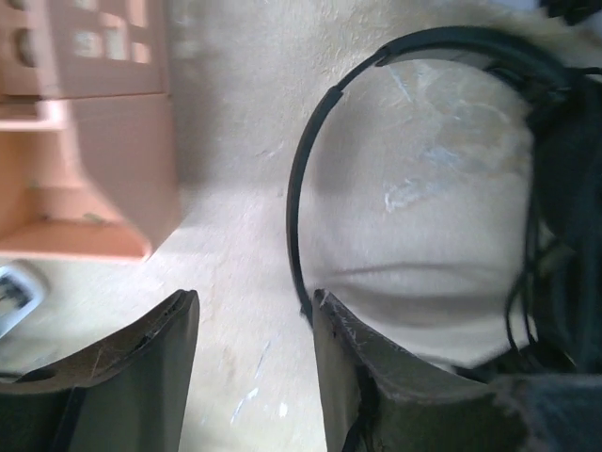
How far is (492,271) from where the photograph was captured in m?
0.212

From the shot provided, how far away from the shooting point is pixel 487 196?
199 mm

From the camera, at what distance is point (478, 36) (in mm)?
172

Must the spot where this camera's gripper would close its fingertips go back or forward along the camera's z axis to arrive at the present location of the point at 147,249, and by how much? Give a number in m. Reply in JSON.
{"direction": "forward", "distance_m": 0.021}

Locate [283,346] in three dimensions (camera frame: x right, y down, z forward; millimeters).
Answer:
(-10, 69, 233)

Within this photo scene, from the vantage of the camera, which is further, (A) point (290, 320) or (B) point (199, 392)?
(B) point (199, 392)

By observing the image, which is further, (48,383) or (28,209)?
(28,209)

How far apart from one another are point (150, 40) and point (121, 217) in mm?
77

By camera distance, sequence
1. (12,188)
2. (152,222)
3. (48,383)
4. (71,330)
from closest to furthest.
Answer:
1. (48,383)
2. (152,222)
3. (12,188)
4. (71,330)

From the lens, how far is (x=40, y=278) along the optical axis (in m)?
0.223

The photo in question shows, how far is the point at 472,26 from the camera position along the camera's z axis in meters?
0.173

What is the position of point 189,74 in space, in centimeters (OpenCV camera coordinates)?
(-5.2, -7.0, 18.5)

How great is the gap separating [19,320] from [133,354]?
0.617ft

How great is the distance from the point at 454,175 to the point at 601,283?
7.2 centimetres

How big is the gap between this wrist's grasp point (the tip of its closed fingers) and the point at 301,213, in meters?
0.069

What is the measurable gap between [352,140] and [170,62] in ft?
0.301

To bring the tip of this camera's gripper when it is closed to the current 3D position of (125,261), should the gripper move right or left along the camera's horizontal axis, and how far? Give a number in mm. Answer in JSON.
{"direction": "left", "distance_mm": 59}

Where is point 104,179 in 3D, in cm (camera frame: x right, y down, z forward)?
(-6.4, -1.5, 12.8)

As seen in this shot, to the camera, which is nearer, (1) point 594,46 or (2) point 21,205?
(1) point 594,46

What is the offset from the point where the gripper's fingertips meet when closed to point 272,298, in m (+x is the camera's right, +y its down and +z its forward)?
(0.001, 0.013, 0.076)

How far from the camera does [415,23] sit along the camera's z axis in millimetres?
175

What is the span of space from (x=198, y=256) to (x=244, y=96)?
0.285 feet

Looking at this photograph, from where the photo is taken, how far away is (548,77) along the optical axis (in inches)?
6.73

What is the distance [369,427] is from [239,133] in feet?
0.516

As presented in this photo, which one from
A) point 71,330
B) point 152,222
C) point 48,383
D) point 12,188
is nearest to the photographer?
point 48,383

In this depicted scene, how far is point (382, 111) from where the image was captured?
0.617 feet

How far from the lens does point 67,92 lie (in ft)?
0.354
